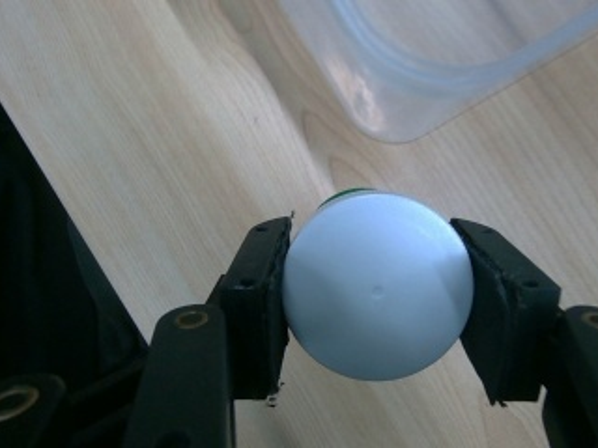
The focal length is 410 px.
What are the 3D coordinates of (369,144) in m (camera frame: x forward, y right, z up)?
(0.213, 0.037, 0.042)

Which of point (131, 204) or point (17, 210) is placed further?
point (17, 210)

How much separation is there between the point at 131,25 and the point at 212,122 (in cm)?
6.8

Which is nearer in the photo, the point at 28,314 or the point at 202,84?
the point at 202,84

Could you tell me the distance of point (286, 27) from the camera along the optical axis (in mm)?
217

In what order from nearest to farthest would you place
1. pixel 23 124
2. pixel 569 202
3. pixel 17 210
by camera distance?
pixel 569 202
pixel 23 124
pixel 17 210

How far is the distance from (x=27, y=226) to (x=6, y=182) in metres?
0.030

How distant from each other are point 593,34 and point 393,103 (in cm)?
11.5

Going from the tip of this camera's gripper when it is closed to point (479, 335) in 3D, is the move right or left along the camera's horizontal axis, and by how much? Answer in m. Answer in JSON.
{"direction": "right", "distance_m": 0.018}

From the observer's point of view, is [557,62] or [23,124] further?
[23,124]

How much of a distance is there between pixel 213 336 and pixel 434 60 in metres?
0.199

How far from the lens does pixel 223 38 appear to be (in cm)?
22.0

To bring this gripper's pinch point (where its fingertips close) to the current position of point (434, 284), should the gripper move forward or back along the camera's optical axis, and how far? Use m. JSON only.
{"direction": "back", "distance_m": 0.033}

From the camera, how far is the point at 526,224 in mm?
205

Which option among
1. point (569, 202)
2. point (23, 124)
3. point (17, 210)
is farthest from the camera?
point (17, 210)

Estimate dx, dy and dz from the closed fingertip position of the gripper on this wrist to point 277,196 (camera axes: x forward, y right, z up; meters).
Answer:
(0.104, -0.029, 0.021)

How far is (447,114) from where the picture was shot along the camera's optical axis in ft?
0.687

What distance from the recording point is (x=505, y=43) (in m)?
0.208

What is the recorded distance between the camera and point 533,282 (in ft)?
0.224

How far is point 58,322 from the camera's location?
0.922 feet

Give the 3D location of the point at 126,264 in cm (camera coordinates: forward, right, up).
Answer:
(22.0, -9.0, -2.1)

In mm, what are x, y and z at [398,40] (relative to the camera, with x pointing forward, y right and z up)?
(212, 54, 98)

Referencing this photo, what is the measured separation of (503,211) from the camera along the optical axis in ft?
0.675

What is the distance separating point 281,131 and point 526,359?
0.564ft

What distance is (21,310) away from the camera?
27.7cm

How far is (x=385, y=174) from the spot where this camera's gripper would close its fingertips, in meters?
0.109

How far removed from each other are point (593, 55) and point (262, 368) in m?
0.240
